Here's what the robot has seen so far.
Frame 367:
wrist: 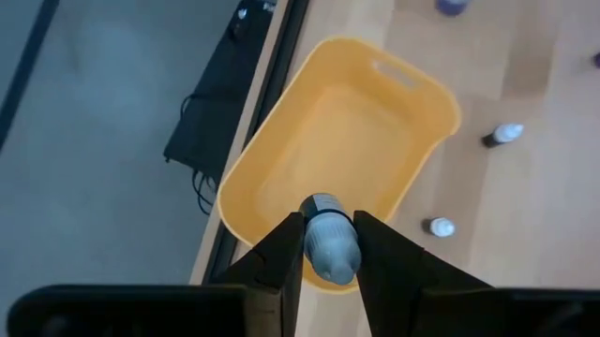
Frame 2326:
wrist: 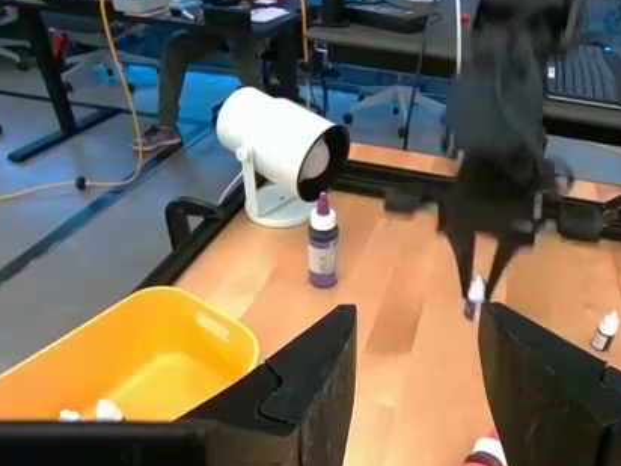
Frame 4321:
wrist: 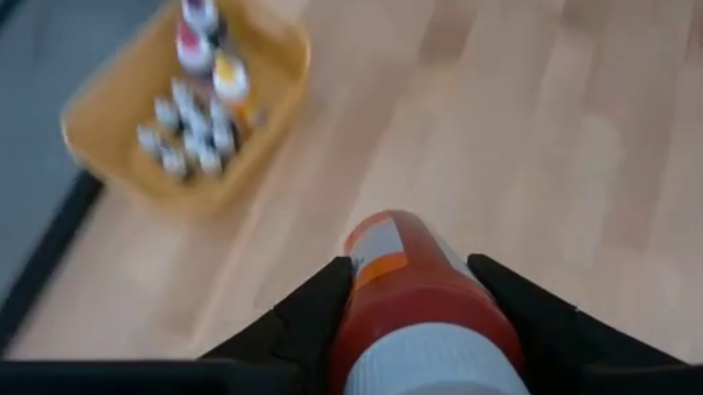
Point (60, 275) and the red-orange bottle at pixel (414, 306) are 45.5 cm apart.
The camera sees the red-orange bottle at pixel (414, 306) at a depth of 6.8 cm.
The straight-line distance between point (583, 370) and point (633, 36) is 56.0 cm.
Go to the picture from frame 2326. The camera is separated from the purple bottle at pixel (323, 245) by 55.5 cm.
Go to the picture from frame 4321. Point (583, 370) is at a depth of 5.5 cm.
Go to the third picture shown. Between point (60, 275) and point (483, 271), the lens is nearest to point (483, 271).
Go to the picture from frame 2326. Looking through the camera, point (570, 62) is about 114.9 cm away.
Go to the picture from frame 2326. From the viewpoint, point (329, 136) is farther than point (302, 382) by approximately 56.9 cm.
